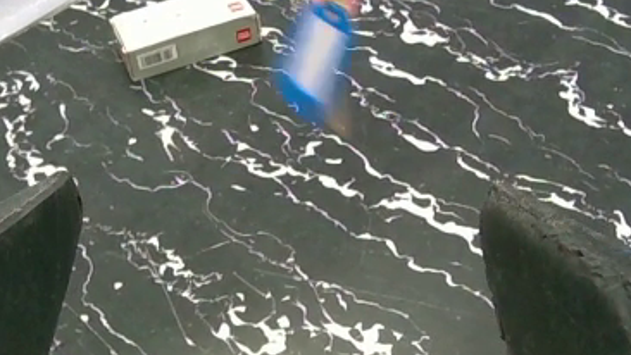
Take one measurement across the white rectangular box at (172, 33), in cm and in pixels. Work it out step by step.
True size ≈ 11.2 cm
Endpoints: (120, 50), (252, 9)
Apparent size = √((252 − 120)² + (50 − 9)²) = 138 px
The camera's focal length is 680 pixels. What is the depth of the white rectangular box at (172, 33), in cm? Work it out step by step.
Depth = focal length × true size / apparent size = 680 × 11.2 / 138 = 55.2 cm
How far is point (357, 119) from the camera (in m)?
0.503
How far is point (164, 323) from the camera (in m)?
0.385
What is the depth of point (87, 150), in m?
0.495
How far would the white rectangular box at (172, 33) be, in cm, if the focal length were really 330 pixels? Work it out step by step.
Depth = focal length × true size / apparent size = 330 × 11.2 / 138 = 26.8 cm
